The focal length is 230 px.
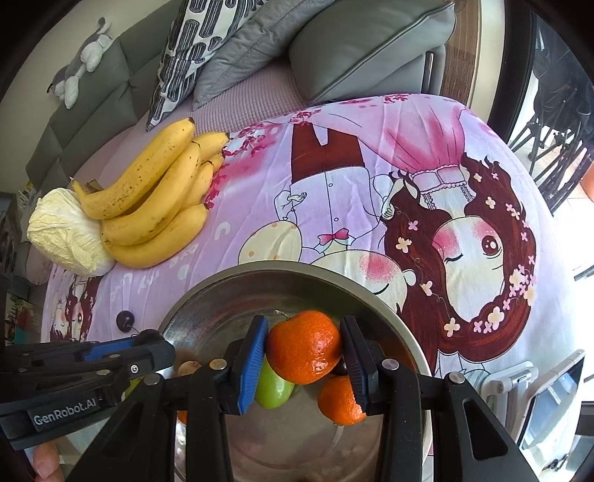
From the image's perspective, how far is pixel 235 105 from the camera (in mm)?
343

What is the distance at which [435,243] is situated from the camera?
16.4 centimetres

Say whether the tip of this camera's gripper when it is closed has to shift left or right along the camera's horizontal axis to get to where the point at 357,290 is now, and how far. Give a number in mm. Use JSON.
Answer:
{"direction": "right", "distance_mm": 35}

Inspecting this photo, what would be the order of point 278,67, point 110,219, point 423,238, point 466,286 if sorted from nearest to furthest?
point 466,286, point 423,238, point 110,219, point 278,67

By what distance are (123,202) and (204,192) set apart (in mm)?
103

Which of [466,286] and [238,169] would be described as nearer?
[466,286]

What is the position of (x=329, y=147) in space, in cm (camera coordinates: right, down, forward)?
(3.3, -13.2, 23.9)

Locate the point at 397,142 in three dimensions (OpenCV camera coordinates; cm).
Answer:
(10.9, -13.5, 21.7)

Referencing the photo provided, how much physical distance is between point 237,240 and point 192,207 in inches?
3.00

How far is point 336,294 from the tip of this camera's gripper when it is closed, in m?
0.035

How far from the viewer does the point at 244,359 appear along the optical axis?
0.081 meters

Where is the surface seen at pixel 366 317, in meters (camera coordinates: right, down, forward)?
(0.043, 0.037, 0.142)

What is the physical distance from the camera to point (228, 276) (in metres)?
0.171

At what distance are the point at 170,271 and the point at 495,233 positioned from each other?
336 millimetres

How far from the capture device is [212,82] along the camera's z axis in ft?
1.085

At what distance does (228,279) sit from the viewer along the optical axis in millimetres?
171

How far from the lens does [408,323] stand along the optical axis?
0.491 feet

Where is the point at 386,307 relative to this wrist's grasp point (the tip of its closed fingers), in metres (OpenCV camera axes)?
(0.052, -0.007, 0.005)

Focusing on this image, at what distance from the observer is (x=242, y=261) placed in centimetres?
20.2

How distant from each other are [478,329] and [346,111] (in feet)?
0.981

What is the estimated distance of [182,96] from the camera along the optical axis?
14.66 inches

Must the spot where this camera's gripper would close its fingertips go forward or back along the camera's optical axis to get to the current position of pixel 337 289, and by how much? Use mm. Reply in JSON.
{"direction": "forward", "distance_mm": 19}

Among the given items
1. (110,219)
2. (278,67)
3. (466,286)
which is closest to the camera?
(466,286)

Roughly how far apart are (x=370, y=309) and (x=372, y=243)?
64 mm

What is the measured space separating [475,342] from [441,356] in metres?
0.031

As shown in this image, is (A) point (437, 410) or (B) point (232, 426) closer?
(A) point (437, 410)

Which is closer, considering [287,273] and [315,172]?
[287,273]
